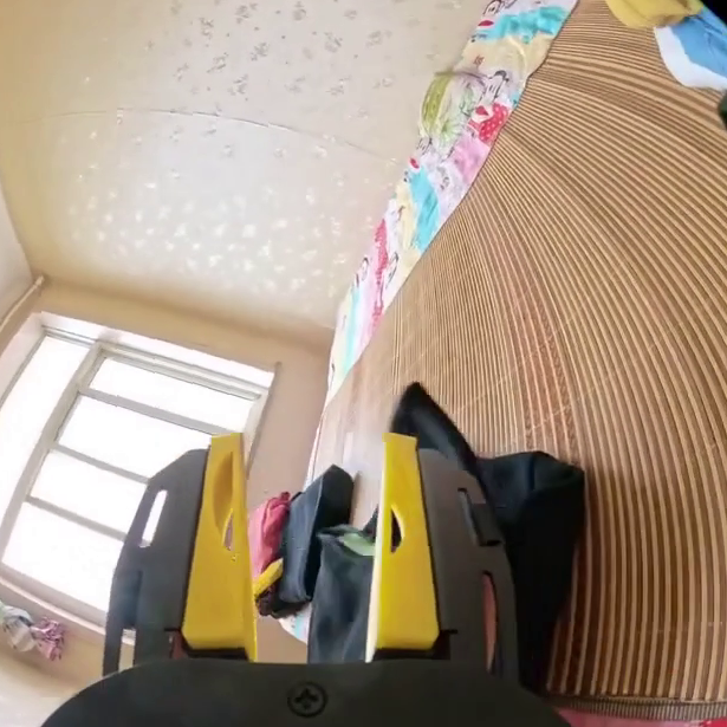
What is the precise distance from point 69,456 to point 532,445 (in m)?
2.258

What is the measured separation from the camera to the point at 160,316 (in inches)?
77.75

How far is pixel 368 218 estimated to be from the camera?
1525mm

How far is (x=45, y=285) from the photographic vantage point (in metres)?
1.758

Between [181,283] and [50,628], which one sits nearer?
[50,628]

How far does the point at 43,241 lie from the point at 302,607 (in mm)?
2688

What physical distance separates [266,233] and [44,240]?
1634 mm

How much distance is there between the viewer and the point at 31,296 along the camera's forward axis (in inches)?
64.01

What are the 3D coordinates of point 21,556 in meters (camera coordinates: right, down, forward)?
(-1.908, 0.956, 0.928)

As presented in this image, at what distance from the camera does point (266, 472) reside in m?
1.654

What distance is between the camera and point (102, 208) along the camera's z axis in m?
1.438

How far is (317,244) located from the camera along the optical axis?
1.656 metres

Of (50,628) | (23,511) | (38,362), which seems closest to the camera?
(50,628)

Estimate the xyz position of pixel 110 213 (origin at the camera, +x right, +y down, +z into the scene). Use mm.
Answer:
(-1369, -971, 1467)

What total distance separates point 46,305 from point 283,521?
2.429 m

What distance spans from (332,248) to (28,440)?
2197 mm

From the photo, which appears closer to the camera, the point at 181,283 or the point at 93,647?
the point at 93,647

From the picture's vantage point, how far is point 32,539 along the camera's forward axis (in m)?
1.017

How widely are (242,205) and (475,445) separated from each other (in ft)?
5.246

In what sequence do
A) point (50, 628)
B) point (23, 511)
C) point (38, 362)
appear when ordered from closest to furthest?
1. point (50, 628)
2. point (23, 511)
3. point (38, 362)

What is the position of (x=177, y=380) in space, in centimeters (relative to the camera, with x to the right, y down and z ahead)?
(-125.7, 6.5, 200.8)

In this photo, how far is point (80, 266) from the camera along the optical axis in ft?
5.643

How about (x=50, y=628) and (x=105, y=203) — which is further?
(x=105, y=203)
